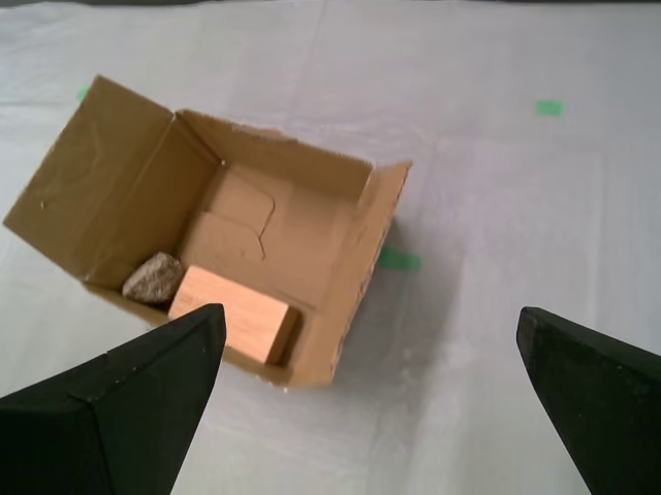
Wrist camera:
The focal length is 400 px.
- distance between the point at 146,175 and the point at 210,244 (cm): 10.6
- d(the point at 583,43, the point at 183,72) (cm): 53.3
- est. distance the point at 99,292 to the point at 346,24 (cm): 46.2
